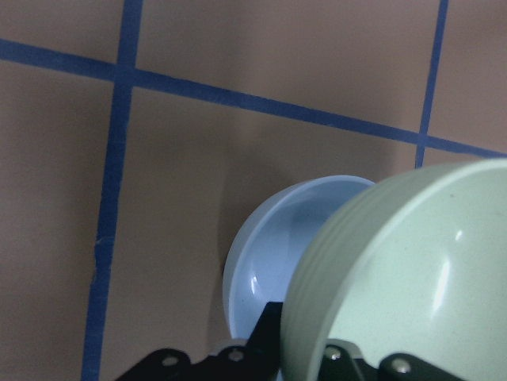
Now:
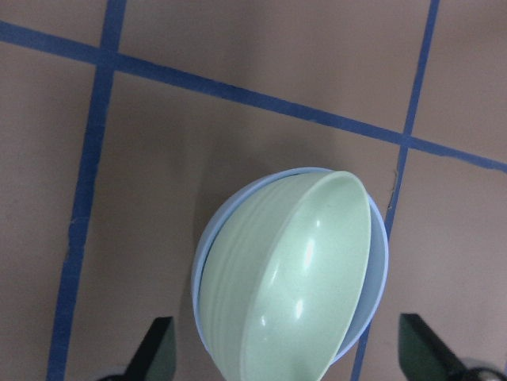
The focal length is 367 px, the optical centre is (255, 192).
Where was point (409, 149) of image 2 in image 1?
[426, 148]
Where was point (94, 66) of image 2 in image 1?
[112, 82]
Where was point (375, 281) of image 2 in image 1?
hidden
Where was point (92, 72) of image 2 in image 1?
[110, 89]
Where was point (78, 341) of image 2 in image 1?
[109, 364]
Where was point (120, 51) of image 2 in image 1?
[137, 66]
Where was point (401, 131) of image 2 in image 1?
[417, 130]
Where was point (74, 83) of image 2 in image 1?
[93, 102]
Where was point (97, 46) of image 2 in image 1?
[114, 62]
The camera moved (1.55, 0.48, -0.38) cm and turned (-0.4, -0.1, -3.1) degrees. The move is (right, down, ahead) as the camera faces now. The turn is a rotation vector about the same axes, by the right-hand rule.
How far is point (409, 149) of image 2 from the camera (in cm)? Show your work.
Match in image 1: (426, 148)
Lens distortion: small
Without the rotation = (426, 148) rotated by (0.4, 0.1, 3.1) degrees = (429, 155)
Parallax in x = 429 − 409 = 20 px
Pixels from centre = 429 − 255 = 174 px
Depth = (focal length × move right − pixels from centre × move ahead) / parallax = (367 × 1.55 − 174 × (-0.38)) / 20 = (568.85 − (-66.12)) / 20 = 634.97 / 20 = 31.7 cm
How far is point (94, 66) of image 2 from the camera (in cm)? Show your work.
Match in image 1: (112, 82)
Lens distortion: small
Without the rotation = (112, 82) rotated by (0.4, 0.1, 3.1) degrees = (119, 72)
Parallax in x = 119 − 94 = 25 px
Pixels from centre = 119 − 255 = -136 px
Depth = (focal length × move right − pixels from centre × move ahead) / parallax = (367 × 1.55 − (-136) × (-0.38)) / 25 = (568.85 − 51.68) / 25 = 517.17 / 25 = 20.7 cm
